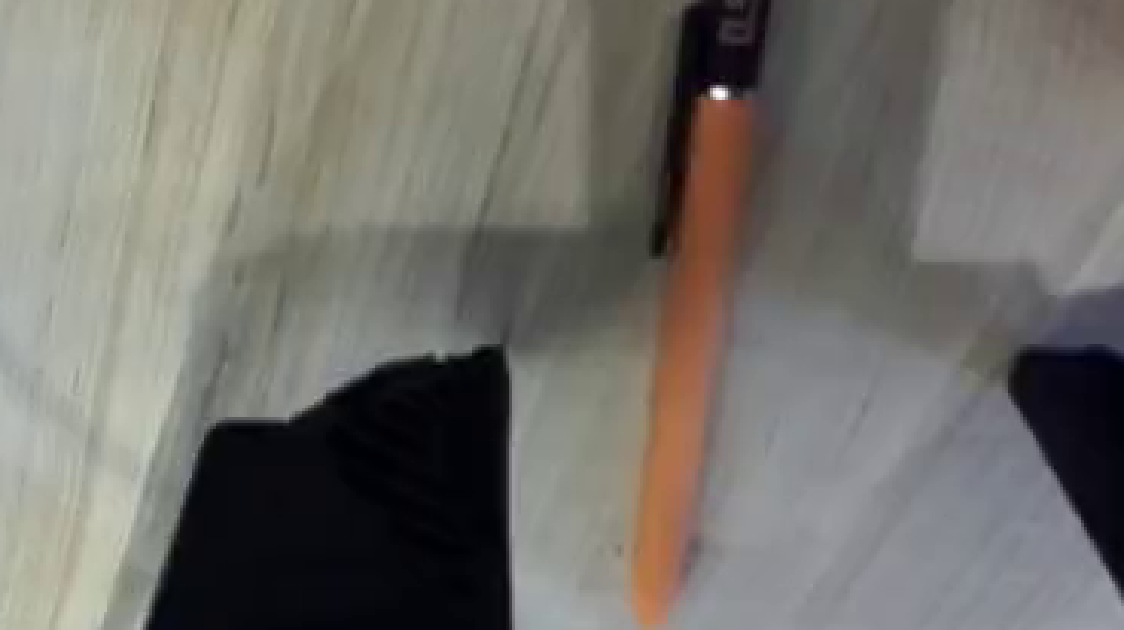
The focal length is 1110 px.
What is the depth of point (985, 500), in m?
0.220
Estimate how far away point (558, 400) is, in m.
0.215
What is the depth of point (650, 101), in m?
0.190
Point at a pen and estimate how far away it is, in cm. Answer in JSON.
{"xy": [720, 50], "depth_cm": 17.8}
